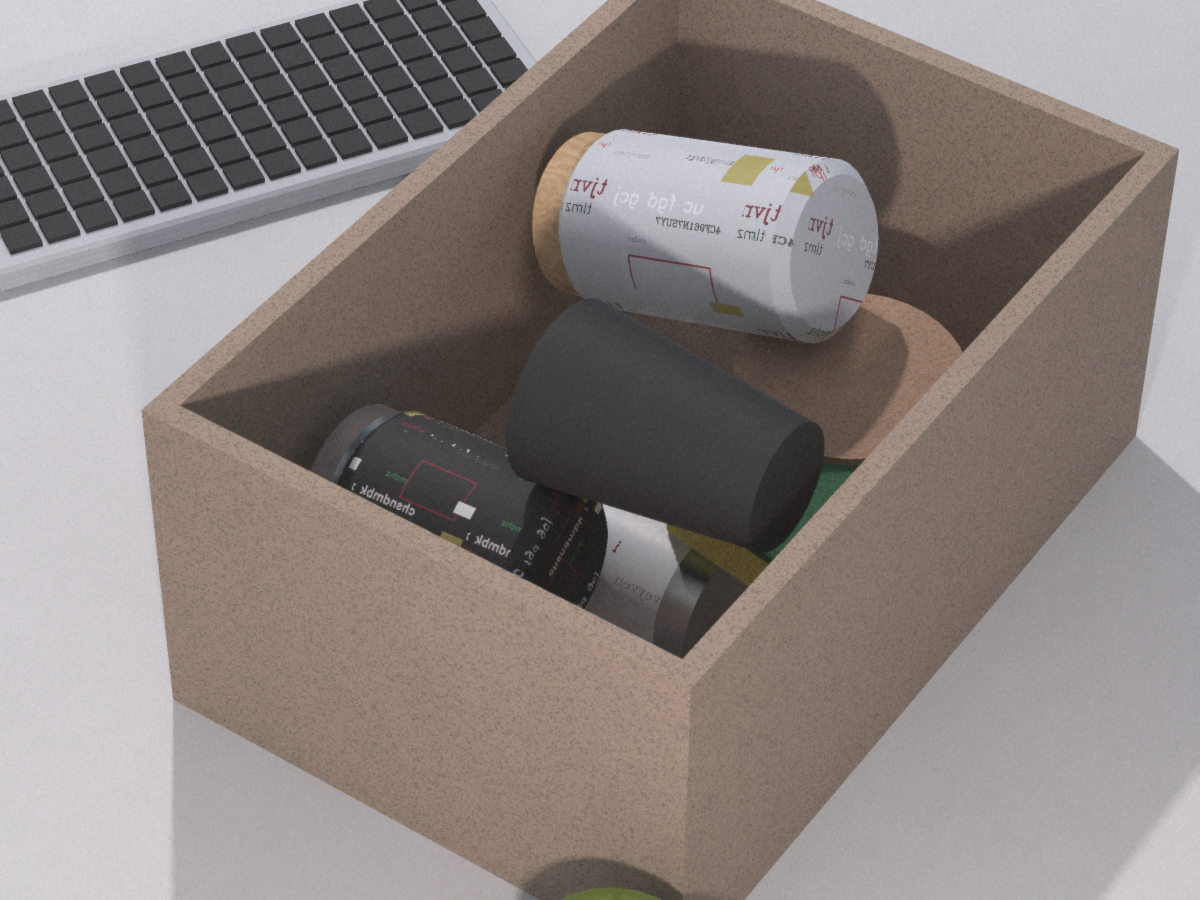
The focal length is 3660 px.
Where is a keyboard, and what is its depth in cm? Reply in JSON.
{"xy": [240, 127], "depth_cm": 181.5}
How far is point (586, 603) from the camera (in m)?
1.540
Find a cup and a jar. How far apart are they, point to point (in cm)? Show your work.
Cup: pixel (659, 432), depth ~ 143.1 cm
Jar: pixel (707, 232), depth ~ 153.4 cm
Gap across the image ~ 8.7 cm
Depth gap = 153.4 - 143.1 = 10.3 cm
Straight-line distance = sqrt(gap across the image**2 + depth gap**2) = sqrt(8.7**2 + 10.3**2) = 13.5 cm
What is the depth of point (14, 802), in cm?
152.1
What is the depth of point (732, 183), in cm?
153.6
